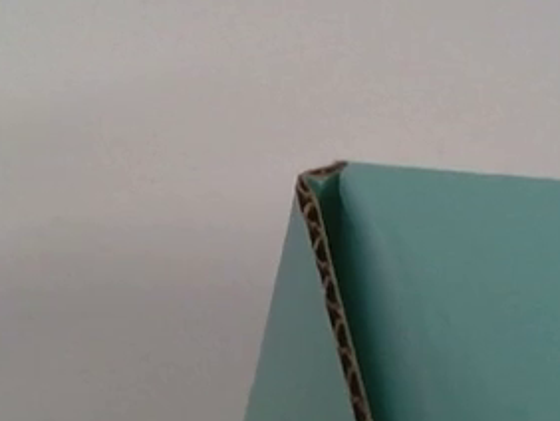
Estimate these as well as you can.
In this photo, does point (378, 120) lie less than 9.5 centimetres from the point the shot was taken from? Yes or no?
No

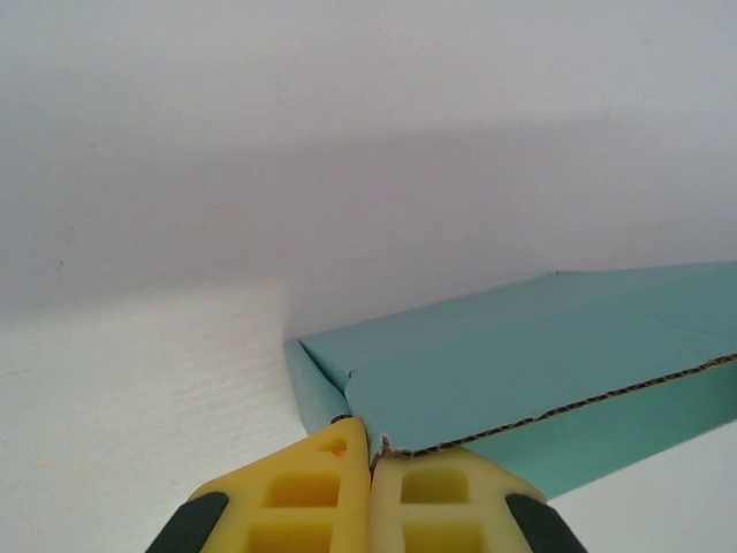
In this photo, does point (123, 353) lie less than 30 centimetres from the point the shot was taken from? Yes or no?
Yes

